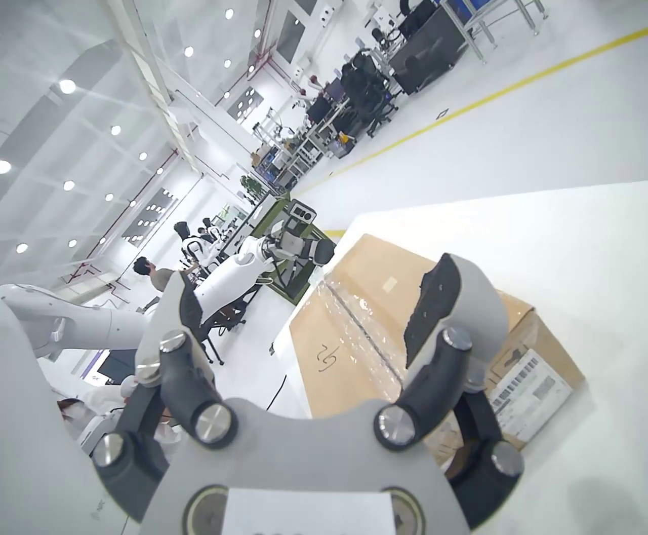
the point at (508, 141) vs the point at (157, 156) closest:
point at (508, 141)
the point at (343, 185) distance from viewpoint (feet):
11.6
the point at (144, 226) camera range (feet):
18.6
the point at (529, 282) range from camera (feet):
1.1
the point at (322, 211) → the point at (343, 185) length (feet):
1.6
